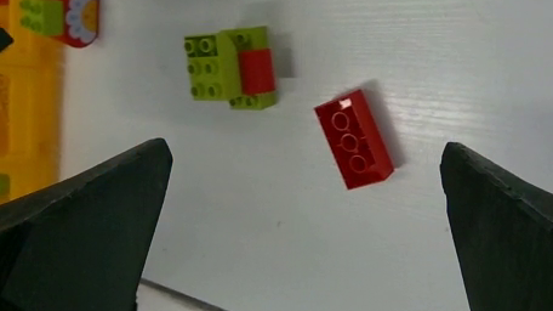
If this photo were rotated a quarter turn clockwise, would the lime green lego at 41,11 end up below or above the lime green brick at 211,56?

above

Suppose someone exchanges the positions of the lime green brick at 211,56 and the lime green lego at 41,11; where would the lime green brick at 211,56 sit relative to the lime green lego at 41,11 in the photo, right or left?

left

